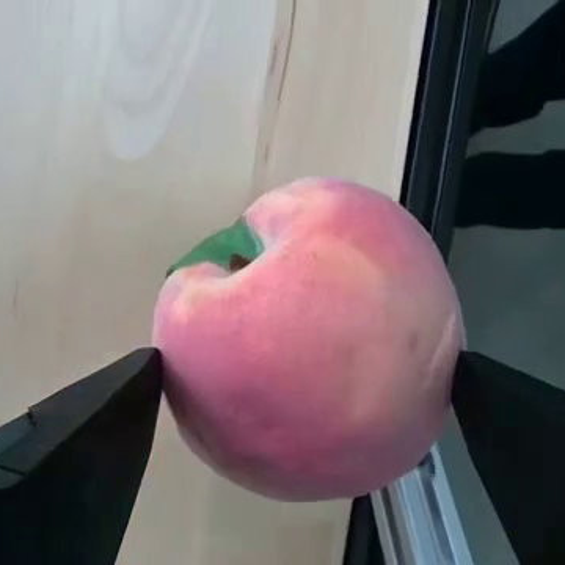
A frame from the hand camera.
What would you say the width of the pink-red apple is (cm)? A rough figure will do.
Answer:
6
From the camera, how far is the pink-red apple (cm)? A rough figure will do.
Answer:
9
